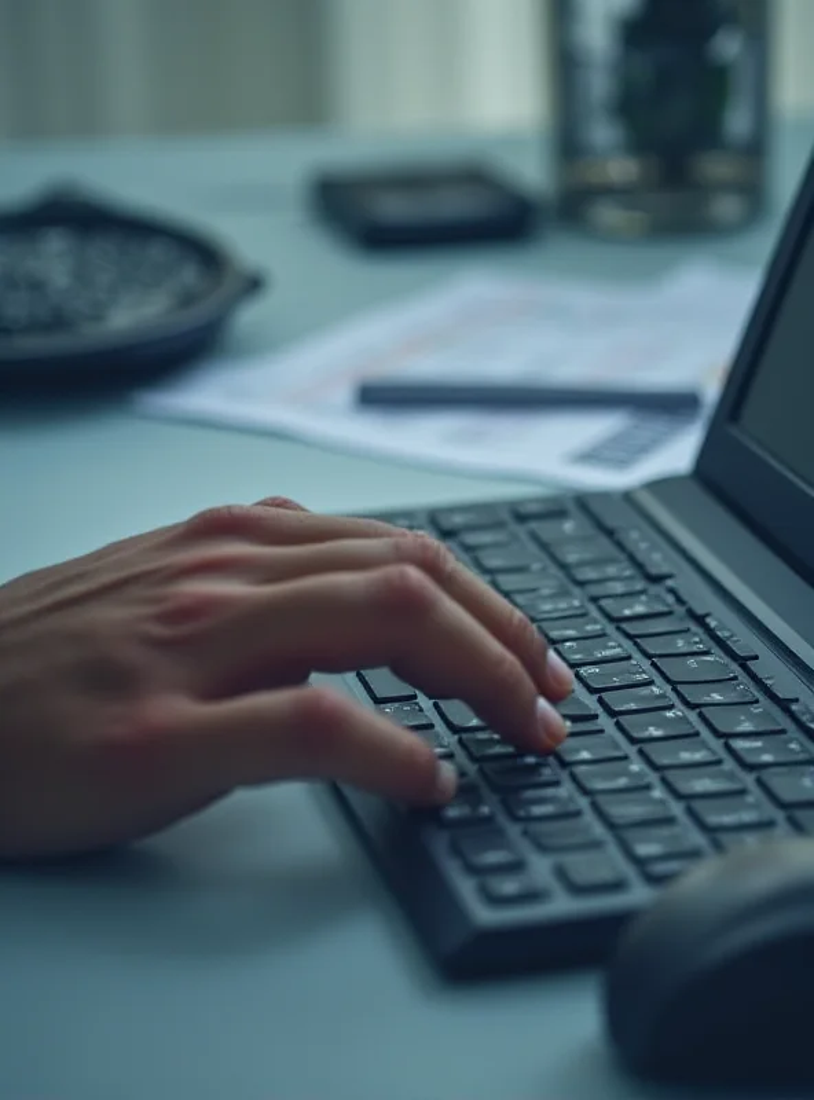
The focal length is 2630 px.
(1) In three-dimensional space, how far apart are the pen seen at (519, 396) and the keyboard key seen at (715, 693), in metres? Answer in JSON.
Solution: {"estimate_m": 0.337}
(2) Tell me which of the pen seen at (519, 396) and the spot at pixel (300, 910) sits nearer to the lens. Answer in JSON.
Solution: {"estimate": "spot at pixel (300, 910)"}
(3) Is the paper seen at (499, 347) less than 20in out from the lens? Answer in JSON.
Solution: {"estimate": false}
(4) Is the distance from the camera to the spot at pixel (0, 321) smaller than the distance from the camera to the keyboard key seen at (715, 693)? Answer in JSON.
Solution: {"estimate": false}
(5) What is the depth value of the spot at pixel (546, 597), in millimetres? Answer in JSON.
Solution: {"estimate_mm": 746}
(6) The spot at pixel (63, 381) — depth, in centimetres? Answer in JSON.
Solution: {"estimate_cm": 101.4}
